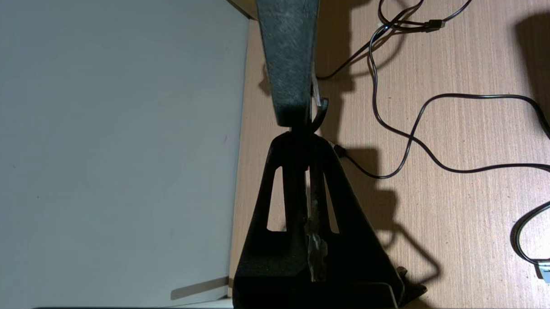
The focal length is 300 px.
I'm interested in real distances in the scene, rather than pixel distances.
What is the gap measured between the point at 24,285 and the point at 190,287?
0.701 feet

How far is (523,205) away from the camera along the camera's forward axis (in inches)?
11.84

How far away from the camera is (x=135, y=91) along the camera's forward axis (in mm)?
382

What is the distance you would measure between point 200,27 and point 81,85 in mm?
229

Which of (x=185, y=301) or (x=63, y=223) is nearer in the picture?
(x=63, y=223)

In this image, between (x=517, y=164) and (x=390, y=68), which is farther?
(x=390, y=68)

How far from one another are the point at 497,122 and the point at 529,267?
15.4 cm

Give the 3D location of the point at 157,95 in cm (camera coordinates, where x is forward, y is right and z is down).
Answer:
(41.2, -16.5, -8.3)

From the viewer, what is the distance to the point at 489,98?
33.9cm

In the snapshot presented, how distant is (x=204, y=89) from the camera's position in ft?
1.609

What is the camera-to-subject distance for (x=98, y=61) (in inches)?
13.53

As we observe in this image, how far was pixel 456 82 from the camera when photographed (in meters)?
0.364

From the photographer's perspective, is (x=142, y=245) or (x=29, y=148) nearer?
(x=29, y=148)

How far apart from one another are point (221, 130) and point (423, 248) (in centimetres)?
35.7

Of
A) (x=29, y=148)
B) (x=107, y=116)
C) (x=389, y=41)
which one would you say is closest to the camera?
(x=29, y=148)

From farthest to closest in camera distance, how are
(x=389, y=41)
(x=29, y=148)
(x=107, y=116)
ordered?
(x=389, y=41) > (x=107, y=116) > (x=29, y=148)

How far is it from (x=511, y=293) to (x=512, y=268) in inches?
0.95

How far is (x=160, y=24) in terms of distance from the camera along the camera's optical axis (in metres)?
0.421

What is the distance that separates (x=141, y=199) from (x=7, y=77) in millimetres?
188

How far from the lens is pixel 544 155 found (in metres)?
0.300

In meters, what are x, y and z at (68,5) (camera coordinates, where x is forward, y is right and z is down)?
(0.319, -0.227, -0.163)

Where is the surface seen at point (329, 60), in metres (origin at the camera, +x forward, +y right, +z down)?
(0.484, 0.090, -0.154)

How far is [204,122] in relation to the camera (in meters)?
0.489
